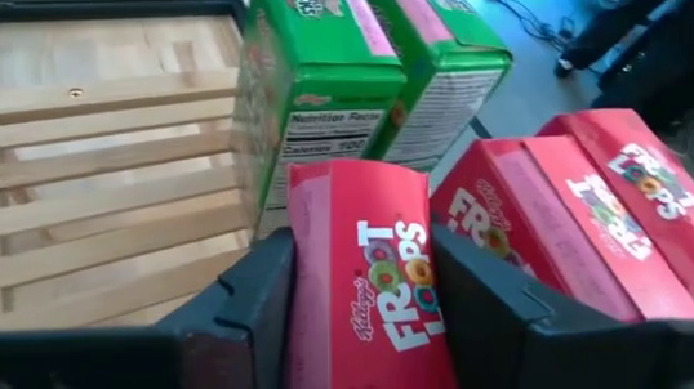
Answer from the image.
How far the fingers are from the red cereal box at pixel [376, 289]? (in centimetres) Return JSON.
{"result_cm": 2.8}
